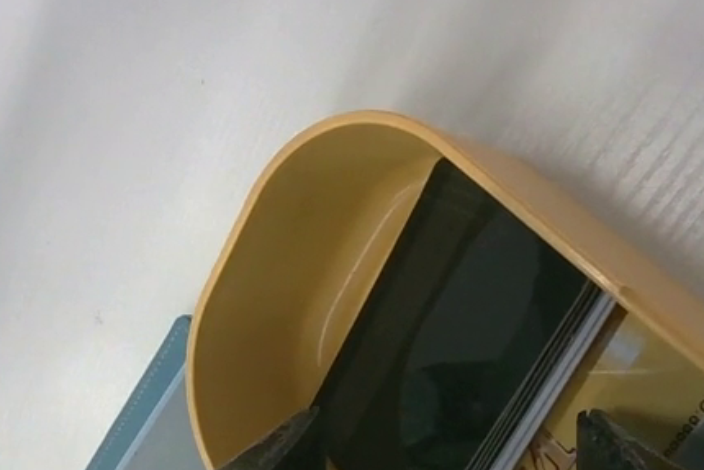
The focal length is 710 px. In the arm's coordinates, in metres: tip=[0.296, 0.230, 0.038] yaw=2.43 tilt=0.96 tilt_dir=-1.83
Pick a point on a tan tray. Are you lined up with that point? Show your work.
Tan tray: pixel (336, 189)
Going straight down, the gripper lands at: (480, 414)
Error right in the image ≈ -0.034 m
Error up in the image ≈ 0.052 m
Image right, in the arm's axes = (cos(yaw), sin(yaw)) = (cos(2.43), sin(2.43)) = (-0.757, 0.653)
Image up, in the arm's axes = (-sin(yaw), cos(yaw)) = (-0.653, -0.757)
Move = error right * image right + error up * image up = -0.034 * (-0.757, 0.653) + 0.052 * (-0.653, -0.757) = (-0.008, -0.062) m
Target = tip + move = (0.296, 0.230) + (-0.008, -0.062) = (0.288, 0.168) m
Length of the move = sqrt((-0.008)^2 + (-0.062)^2) = 0.063 m
Lined up (within 0.02 m)? 0.063 >= 0.02, so no
